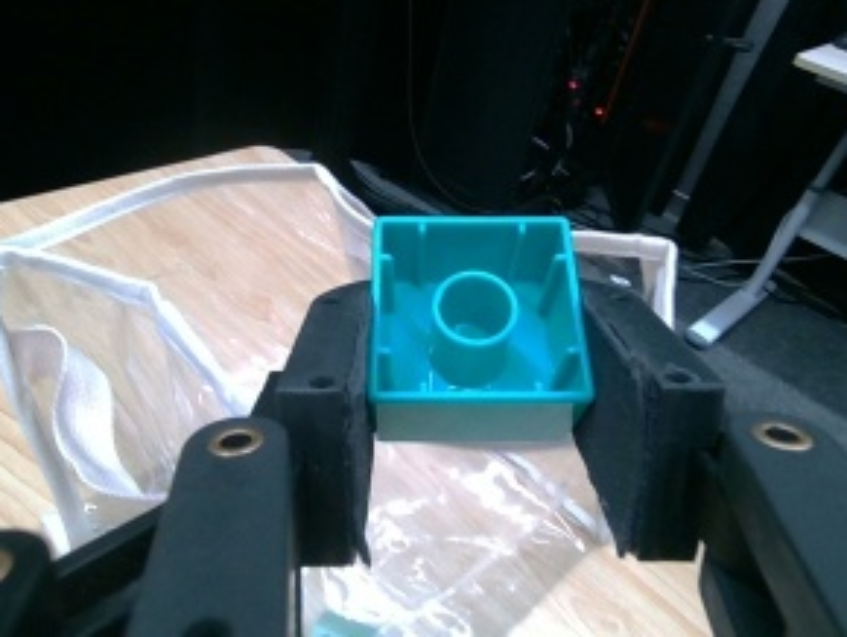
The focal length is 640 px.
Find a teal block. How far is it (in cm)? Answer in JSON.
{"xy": [477, 352], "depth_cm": 9.2}
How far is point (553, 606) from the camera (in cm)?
34.6
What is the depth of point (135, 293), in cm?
22.4
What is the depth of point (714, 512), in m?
0.07
